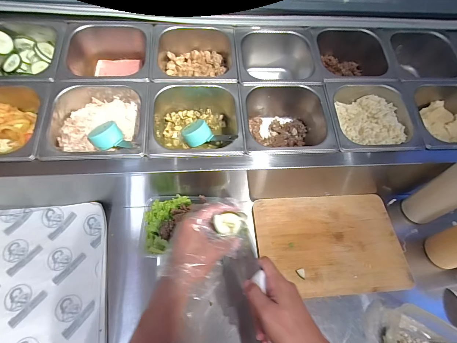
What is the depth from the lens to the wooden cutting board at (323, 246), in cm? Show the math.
Opposite edges: (257, 252), (399, 241)
Actual span parallel to the image plane ~ 29.1 cm
Span in pixels = sqrt((399 - 257)**2 + (252 - 241)**2) = 142 px
Focal length ~ 260 px
Depth = focal length * actual span / span in pixels = 260 * 29.1 / 142 = 53.3 cm
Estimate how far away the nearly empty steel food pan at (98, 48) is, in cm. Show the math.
Opposite edges: (61, 52), (150, 52)
Actual span parallel to the image plane ~ 19.0 cm
Span in pixels = 150 - 61 = 89 px
Depth = focal length * actual span / span in pixels = 260 * 19.0 / 89 = 55.5 cm
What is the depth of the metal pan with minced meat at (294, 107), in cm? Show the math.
Opposite edges: (243, 120), (331, 121)
Actual span parallel to the image plane ~ 18.4 cm
Span in pixels = sqrt((331 - 243)**2 + (121 - 120)**2) = 88 px
Depth = focal length * actual span / span in pixels = 260 * 18.4 / 88 = 54.4 cm
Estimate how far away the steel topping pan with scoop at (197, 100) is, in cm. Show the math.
Opposite edges: (148, 121), (241, 121)
Actual span parallel to the image plane ~ 18.5 cm
Span in pixels = 241 - 148 = 93 px
Depth = focal length * actual span / span in pixels = 260 * 18.5 / 93 = 51.7 cm
